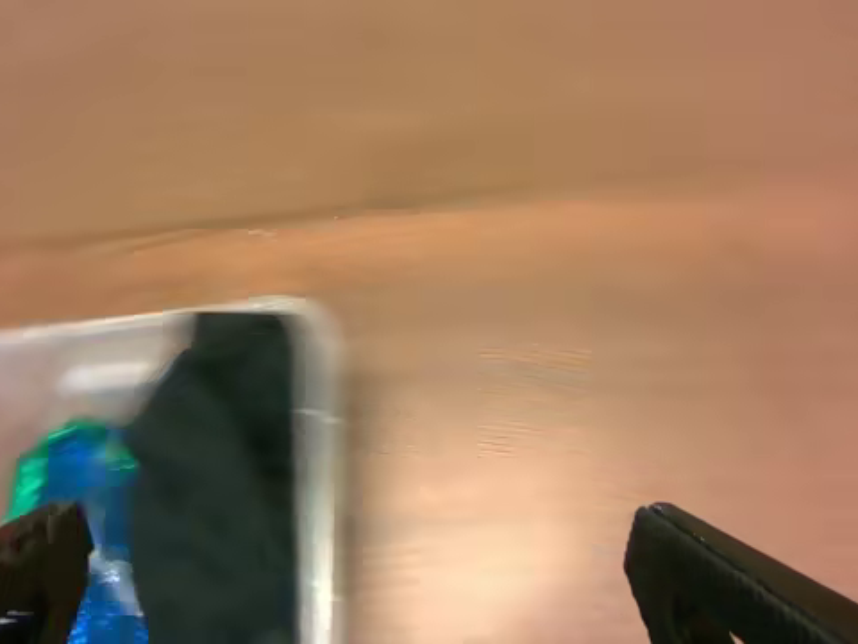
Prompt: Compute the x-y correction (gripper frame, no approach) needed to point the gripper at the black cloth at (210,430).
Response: 82 mm to the left, 116 mm down

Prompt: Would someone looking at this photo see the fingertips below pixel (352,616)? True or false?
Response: false

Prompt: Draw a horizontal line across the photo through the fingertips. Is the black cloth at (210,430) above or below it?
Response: above

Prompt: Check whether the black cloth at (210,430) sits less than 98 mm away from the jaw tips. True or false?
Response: false

